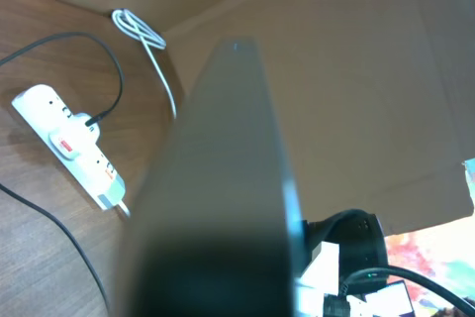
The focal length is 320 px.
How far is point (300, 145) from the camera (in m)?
0.884
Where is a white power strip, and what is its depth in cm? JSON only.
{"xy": [63, 133], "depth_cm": 43.1}
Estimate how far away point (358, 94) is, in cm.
82.0
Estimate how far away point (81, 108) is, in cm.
53.8
